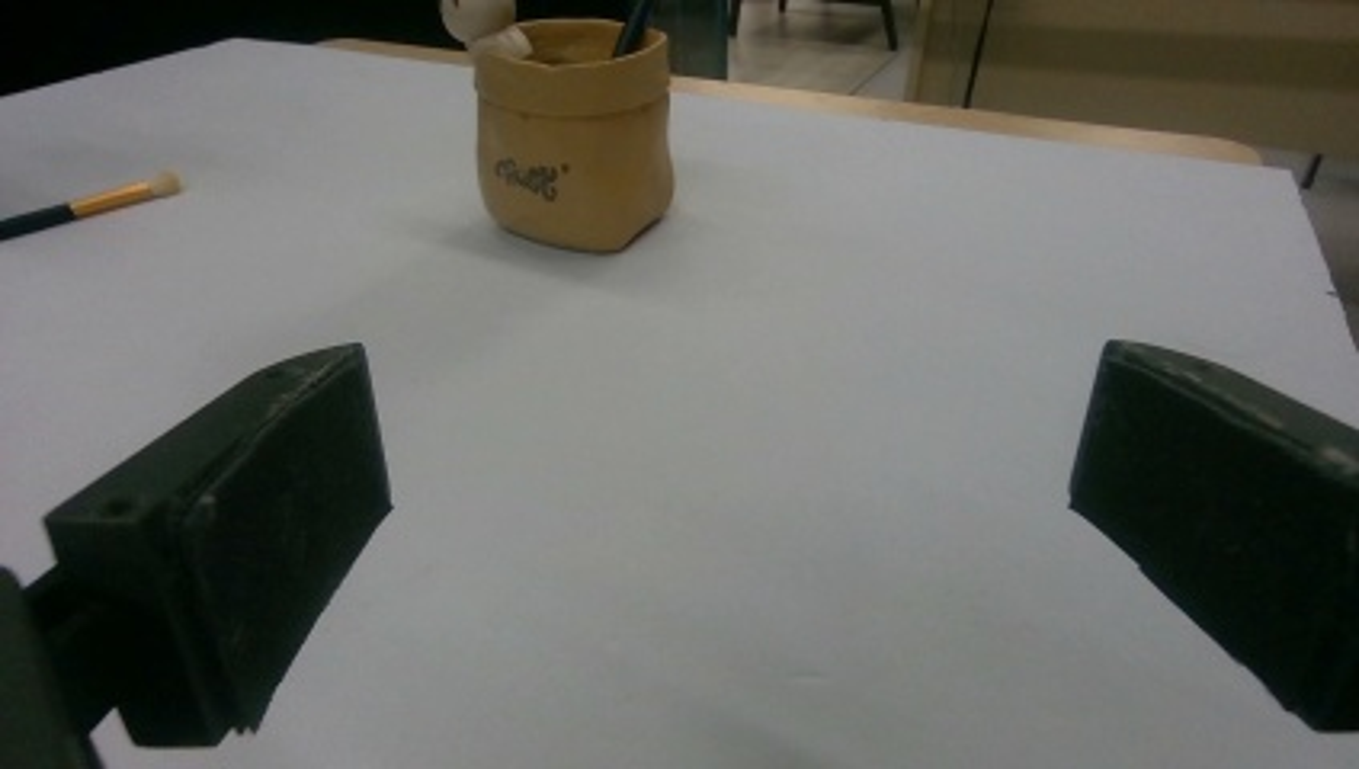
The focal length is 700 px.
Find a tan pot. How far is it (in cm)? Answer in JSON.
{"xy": [572, 104], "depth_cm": 25.6}
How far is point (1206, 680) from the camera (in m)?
0.141
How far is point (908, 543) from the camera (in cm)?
17.2
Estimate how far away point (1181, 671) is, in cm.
14.3
